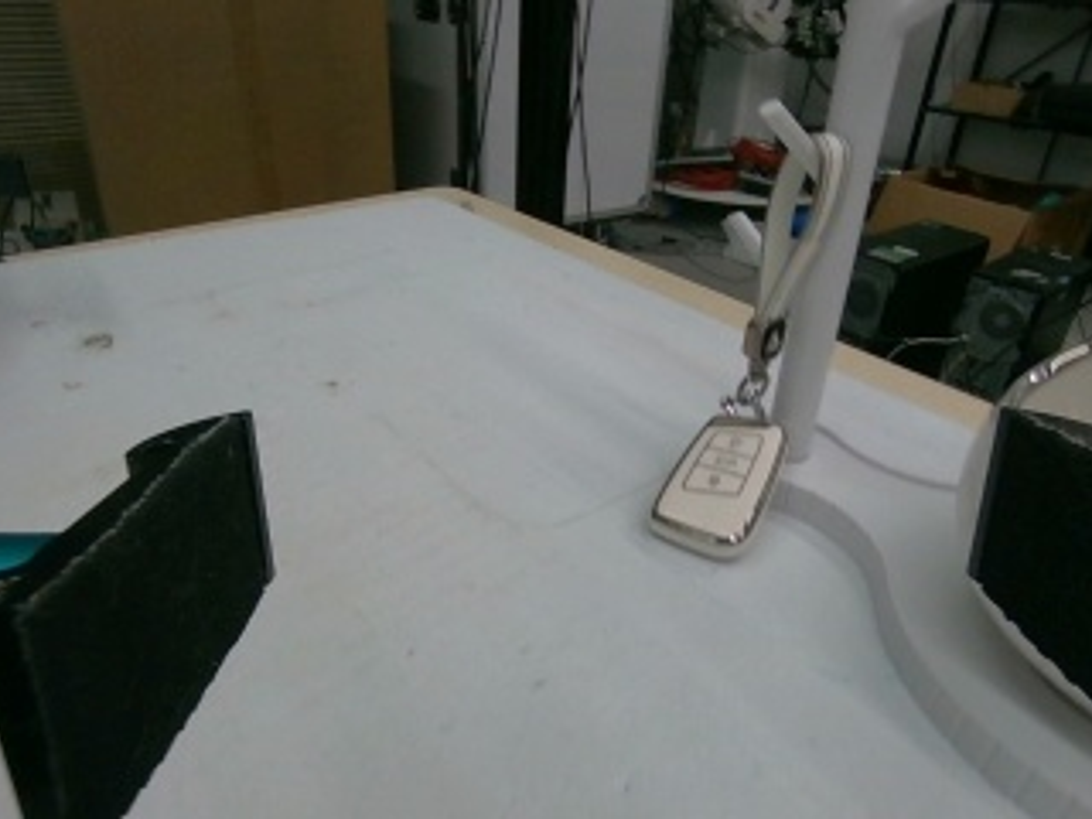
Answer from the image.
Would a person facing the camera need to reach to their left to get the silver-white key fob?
Yes

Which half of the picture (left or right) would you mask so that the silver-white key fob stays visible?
Left

